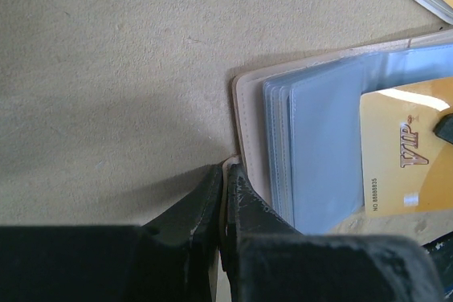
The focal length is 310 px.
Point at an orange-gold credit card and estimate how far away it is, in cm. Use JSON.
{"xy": [410, 165], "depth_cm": 17.5}
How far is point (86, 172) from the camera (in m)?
0.126
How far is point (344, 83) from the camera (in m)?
0.151
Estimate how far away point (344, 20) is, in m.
0.152
